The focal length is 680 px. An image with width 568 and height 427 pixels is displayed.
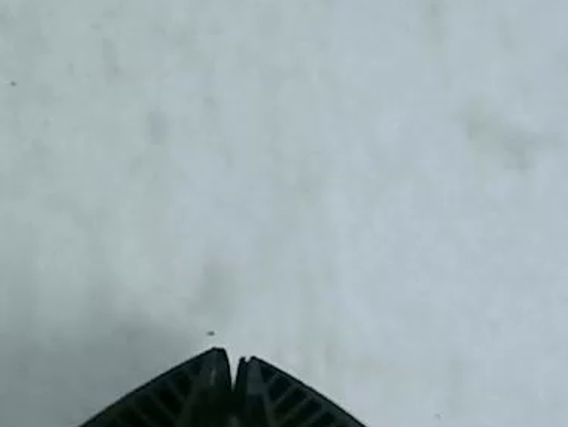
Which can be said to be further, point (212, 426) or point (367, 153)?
point (367, 153)

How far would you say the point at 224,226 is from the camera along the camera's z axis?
16.2 cm

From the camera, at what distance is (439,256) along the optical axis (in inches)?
6.91

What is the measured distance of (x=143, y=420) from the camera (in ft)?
0.35

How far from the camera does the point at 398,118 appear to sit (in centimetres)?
17.4

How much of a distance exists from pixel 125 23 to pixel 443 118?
0.08 metres

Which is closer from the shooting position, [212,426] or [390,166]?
[212,426]

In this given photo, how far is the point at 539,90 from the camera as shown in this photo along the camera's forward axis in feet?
0.61

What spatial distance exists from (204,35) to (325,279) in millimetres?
65

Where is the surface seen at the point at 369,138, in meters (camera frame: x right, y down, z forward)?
(0.021, -0.019, 0.172)

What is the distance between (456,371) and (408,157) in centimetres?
5.5

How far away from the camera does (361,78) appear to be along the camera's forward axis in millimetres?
173

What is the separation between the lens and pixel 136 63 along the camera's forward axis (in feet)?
0.53

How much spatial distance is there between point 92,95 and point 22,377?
65 mm

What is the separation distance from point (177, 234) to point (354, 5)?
72mm

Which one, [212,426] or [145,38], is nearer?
[212,426]

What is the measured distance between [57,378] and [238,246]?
1.98 inches

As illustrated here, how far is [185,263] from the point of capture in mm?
158

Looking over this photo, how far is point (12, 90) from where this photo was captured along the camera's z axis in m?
0.15

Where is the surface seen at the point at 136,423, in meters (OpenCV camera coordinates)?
(-0.024, 0.034, 0.108)

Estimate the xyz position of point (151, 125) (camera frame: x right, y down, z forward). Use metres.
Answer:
(-0.031, -0.020, 0.160)
